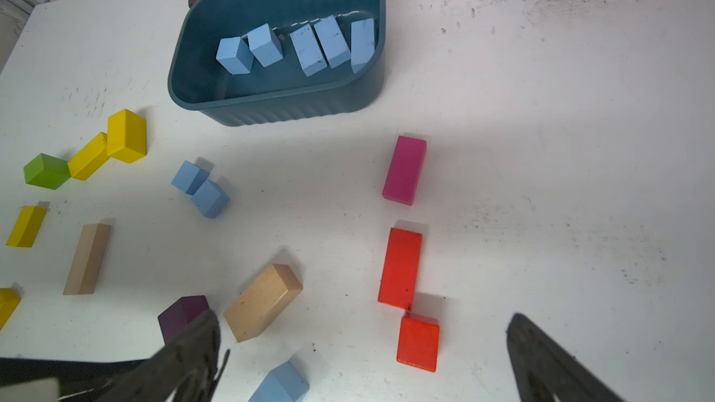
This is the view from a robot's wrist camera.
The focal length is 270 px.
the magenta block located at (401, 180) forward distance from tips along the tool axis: 169 mm.
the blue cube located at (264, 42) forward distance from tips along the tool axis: 307 mm.
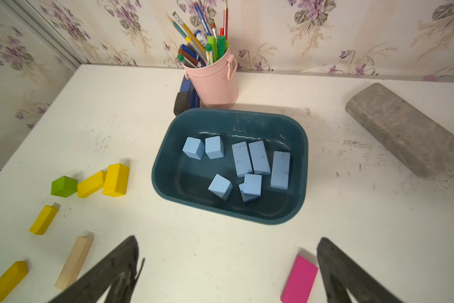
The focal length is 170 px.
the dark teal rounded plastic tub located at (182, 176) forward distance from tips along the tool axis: 222 mm.
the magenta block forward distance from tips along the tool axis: 75 mm.
